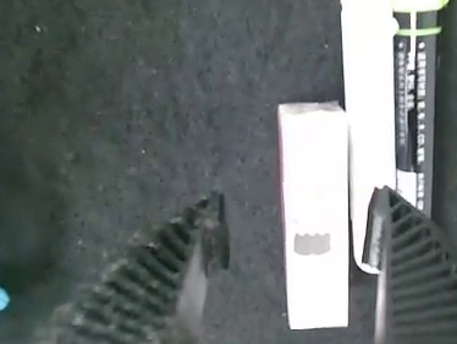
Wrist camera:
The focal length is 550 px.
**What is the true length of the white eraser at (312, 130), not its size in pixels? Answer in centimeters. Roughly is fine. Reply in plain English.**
End to end, the white eraser at (312, 130) spans about 6 centimeters.

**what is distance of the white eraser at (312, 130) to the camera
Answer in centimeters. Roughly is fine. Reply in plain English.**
The white eraser at (312, 130) has a depth from the camera of 13 centimeters.

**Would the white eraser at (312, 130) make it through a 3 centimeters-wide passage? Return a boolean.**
True

